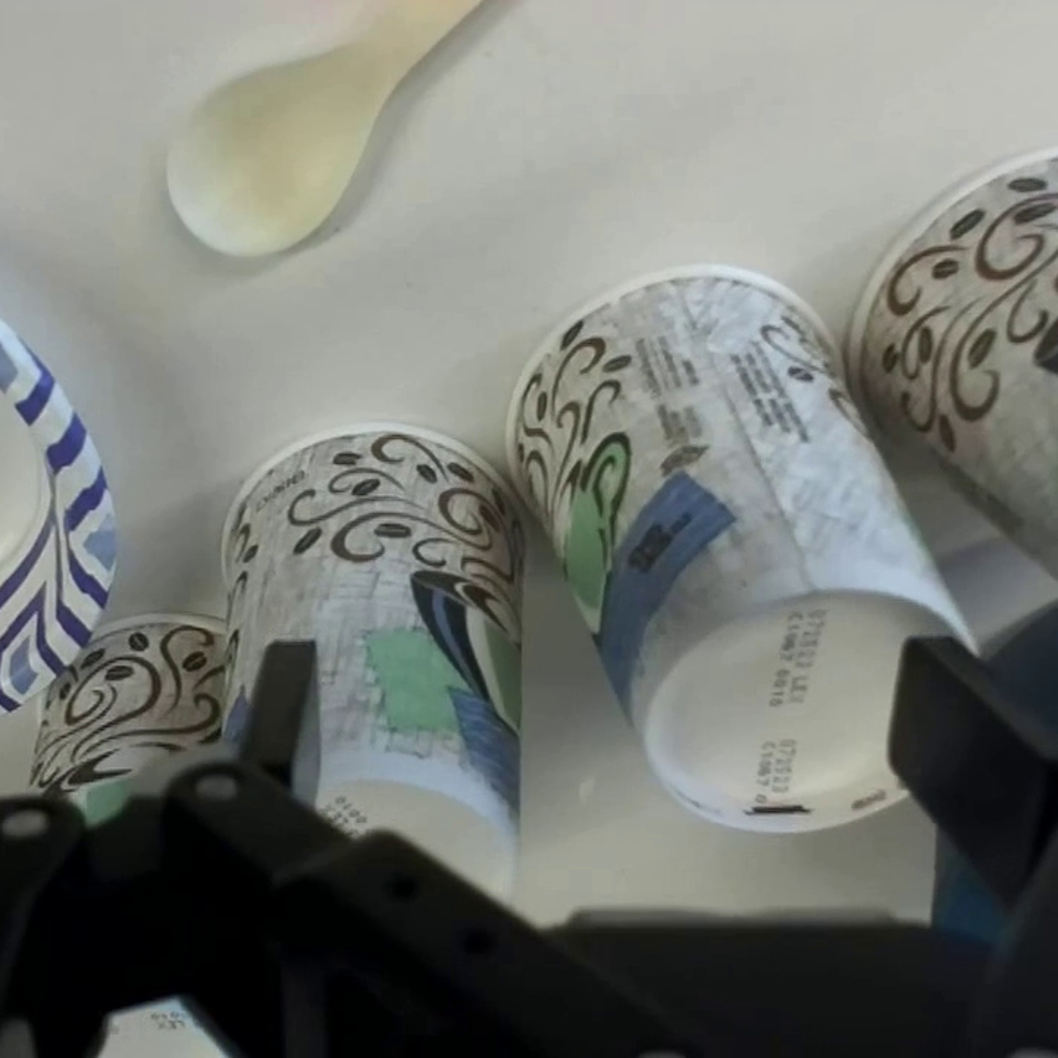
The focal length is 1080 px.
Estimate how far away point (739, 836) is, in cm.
38.6
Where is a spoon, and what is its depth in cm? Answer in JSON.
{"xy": [269, 144], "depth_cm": 23.6}
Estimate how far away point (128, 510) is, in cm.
29.9
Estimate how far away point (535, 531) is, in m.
0.31
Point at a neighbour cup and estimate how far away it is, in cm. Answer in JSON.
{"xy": [701, 475], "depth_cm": 20.5}
